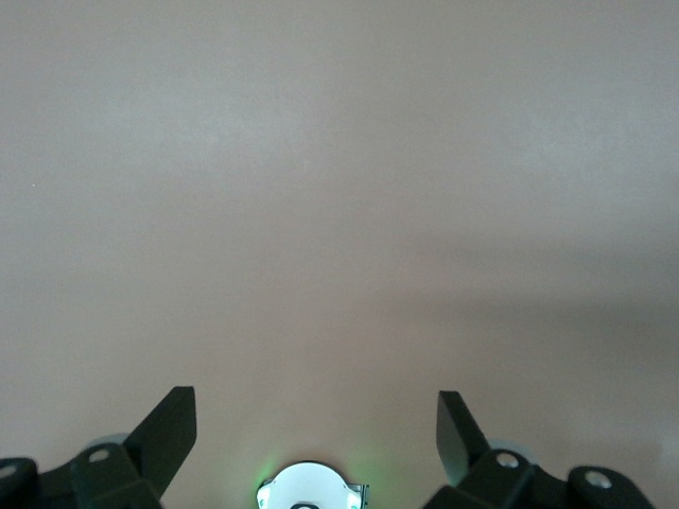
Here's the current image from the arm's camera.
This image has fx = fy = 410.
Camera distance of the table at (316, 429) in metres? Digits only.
0.722
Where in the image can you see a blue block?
blue block not found
